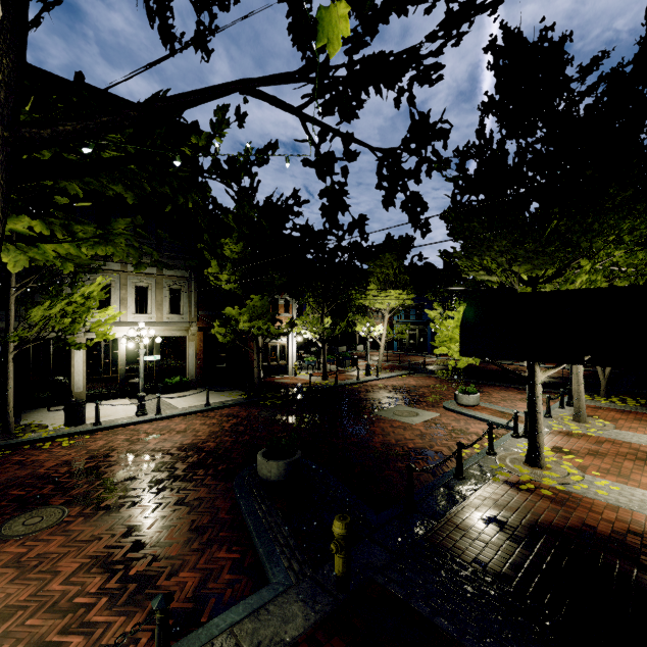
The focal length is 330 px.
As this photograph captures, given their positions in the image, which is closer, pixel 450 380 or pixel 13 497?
pixel 13 497

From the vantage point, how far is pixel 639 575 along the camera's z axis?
469 cm

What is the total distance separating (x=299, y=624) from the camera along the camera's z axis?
390 cm

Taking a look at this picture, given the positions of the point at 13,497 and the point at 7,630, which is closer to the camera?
the point at 7,630

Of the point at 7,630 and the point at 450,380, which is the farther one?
the point at 450,380

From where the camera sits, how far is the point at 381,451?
9.59 metres

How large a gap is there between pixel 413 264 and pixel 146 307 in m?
17.1

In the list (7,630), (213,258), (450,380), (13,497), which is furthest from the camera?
(450,380)

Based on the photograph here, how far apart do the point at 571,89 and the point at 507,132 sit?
4.96 feet

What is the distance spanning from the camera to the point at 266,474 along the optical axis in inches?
287

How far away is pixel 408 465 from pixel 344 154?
5.61 meters

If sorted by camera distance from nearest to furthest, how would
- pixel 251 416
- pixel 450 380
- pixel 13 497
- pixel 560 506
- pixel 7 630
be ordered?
pixel 7 630 → pixel 560 506 → pixel 13 497 → pixel 251 416 → pixel 450 380

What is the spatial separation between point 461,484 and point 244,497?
4.79 metres

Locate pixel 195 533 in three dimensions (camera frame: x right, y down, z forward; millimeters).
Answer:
(-2295, 3765, 5842)

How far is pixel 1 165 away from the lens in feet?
5.98

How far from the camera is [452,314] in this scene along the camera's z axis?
9833mm

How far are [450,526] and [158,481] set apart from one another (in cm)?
652

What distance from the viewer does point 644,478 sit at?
302 inches

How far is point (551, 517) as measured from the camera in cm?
608

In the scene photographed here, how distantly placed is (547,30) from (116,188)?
8829 millimetres

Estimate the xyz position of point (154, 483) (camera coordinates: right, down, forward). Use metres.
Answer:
(-3.98, 3.78, 7.69)

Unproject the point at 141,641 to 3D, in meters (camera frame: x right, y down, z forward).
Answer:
(-2.15, 3.75, 3.84)

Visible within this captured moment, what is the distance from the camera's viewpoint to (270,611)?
4072mm
